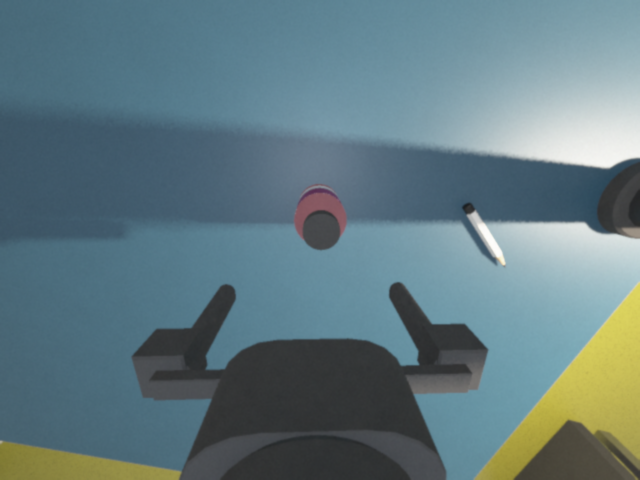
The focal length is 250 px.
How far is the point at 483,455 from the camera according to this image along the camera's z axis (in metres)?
0.460

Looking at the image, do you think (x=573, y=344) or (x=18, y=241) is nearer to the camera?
(x=18, y=241)

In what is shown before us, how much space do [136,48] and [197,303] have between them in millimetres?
285

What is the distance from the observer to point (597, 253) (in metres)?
0.328

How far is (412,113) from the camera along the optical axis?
268 millimetres

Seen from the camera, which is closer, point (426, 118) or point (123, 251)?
point (426, 118)

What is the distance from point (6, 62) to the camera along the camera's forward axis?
24.5 centimetres

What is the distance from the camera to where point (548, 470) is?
135.6cm

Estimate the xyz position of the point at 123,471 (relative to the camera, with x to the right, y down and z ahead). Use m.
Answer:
(-1.085, 1.279, 1.404)

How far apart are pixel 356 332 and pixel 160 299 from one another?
0.270 m

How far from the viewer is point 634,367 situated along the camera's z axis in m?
1.228

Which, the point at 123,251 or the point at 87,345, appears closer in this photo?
the point at 123,251

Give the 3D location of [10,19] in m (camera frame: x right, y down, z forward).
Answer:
(-0.285, -0.203, 0.234)

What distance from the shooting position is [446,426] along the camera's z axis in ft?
1.418

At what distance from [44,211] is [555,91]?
577 mm

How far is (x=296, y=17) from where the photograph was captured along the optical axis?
0.781 feet

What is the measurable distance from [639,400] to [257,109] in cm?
221.7

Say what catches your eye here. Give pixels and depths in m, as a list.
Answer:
- pencil (483, 232): 0.304 m
- bottle (320, 221): 0.195 m
